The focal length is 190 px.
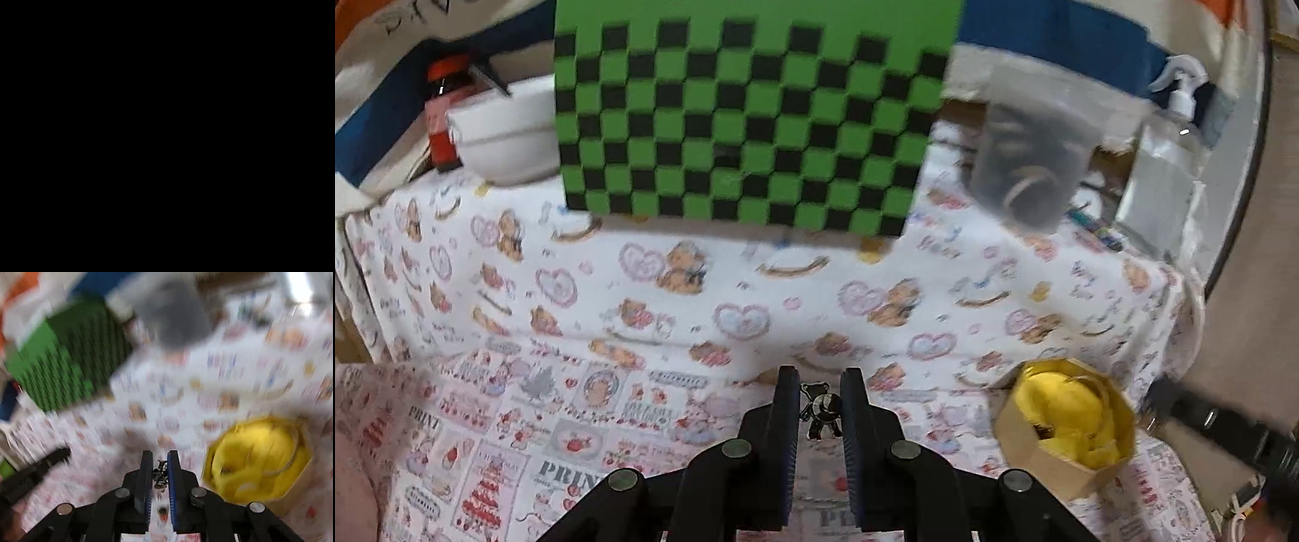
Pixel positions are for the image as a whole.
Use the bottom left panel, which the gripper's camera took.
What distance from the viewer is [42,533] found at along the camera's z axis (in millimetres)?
47

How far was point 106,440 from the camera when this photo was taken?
1.153 feet

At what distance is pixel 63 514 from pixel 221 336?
21.5 centimetres

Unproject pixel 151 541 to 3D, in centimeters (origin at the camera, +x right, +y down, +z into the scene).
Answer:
(-1.6, 16.2, 18.5)

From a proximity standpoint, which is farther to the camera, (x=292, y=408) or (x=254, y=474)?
(x=292, y=408)

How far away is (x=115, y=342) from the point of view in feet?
0.94

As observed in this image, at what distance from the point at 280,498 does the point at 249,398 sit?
0.395 ft

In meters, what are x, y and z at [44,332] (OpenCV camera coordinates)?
(-0.152, -0.094, 0.188)

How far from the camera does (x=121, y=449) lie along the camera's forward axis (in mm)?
357

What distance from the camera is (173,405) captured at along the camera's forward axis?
249 mm

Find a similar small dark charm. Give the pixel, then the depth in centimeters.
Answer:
(160,472), 12.0 centimeters

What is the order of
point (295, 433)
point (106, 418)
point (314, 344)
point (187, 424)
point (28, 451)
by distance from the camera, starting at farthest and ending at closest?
point (28, 451) → point (106, 418) → point (187, 424) → point (295, 433) → point (314, 344)

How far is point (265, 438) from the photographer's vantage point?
0.677ft

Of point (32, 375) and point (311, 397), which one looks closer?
point (311, 397)

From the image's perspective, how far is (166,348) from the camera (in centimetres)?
22.2

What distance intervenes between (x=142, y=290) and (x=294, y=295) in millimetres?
178

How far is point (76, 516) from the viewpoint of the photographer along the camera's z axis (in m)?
0.06

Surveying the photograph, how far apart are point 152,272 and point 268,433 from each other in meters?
0.23
